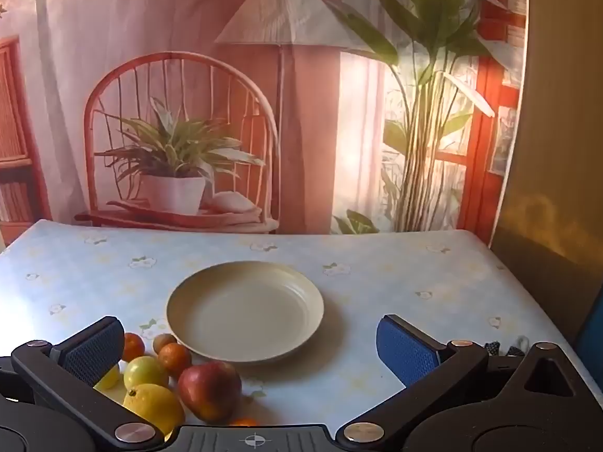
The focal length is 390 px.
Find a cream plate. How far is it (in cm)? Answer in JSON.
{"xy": [240, 311], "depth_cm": 50.2}
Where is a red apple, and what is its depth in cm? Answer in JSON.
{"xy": [209, 388], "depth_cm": 32.4}
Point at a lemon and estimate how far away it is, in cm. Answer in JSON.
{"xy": [153, 402], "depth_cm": 31.1}
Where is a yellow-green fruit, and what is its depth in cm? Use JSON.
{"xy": [145, 369], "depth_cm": 36.3}
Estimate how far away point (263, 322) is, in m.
0.48
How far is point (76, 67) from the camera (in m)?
0.68
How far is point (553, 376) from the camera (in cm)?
6.5
